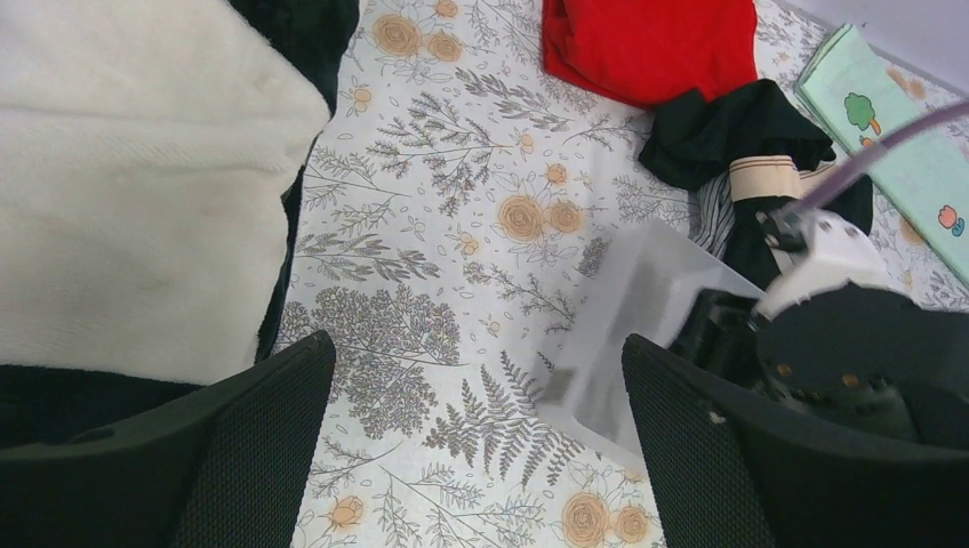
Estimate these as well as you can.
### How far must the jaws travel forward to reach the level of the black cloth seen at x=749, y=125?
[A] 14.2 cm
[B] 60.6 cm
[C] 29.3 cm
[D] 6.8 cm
[C]

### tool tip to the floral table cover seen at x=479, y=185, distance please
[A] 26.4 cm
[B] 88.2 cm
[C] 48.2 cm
[A]

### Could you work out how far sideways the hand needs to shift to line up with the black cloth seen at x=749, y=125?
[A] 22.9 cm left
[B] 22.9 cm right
[B]

